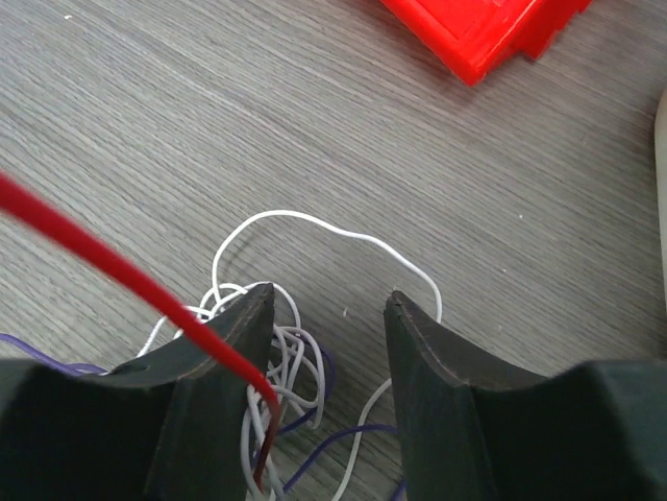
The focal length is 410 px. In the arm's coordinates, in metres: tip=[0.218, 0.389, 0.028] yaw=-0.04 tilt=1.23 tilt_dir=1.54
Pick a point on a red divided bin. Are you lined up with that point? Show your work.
Red divided bin: pixel (473, 36)
Where the gripper would land if lowered straight down: (328, 305)
Offset right in the image ≈ 0.056 m
Offset up in the image ≈ 0.097 m
Image right, in the arm's axes = (cos(yaw), sin(yaw)) = (cos(-0.04), sin(-0.04)) = (0.999, -0.040)
Image up, in the arm's axes = (-sin(yaw), cos(yaw)) = (0.040, 0.999)
Move = offset right × image right + offset up × image up = 0.056 × (0.999, -0.040) + 0.097 × (0.040, 0.999) = (0.060, 0.095) m
New position = tip + move = (0.218, 0.389) + (0.060, 0.095) = (0.278, 0.484) m
Distance to move = √(0.060² + 0.095²) = 0.112 m
Lined up (within 0.02 m)? 0.112 ≥ 0.02, so no
